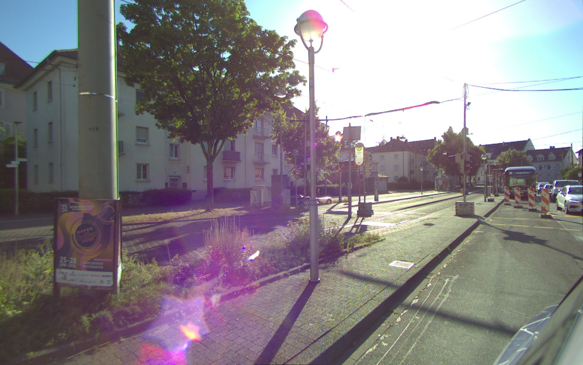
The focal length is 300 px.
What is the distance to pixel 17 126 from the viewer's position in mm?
31335

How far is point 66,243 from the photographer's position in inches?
316

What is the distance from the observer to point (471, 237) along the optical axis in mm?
8309

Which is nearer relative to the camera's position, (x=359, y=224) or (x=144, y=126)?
(x=359, y=224)

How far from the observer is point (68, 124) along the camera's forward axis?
2054 centimetres

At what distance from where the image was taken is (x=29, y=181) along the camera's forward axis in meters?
26.0

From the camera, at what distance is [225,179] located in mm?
31299

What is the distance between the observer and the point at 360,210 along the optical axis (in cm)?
1607

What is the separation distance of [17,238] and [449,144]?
79.6 metres

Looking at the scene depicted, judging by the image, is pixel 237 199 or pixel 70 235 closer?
pixel 70 235

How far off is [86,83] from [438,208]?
19079 mm

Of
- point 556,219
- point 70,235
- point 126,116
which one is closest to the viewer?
point 70,235

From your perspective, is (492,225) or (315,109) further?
(492,225)

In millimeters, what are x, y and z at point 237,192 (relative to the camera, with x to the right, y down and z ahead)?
(-4456, 1157, 26957)

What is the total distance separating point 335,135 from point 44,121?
879 inches

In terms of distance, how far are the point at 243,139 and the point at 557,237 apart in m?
28.6

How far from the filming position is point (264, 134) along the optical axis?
36029 mm

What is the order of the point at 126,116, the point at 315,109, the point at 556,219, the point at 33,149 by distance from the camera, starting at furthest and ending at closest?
the point at 33,149 > the point at 126,116 > the point at 556,219 > the point at 315,109

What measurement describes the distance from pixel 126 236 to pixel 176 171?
19.0 metres

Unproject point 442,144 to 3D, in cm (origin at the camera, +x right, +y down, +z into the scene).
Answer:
(3732, -796, 7266)

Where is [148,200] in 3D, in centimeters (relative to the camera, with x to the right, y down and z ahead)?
(-963, 142, 2094)

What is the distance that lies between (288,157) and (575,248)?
1932 centimetres

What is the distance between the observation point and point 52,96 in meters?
22.0
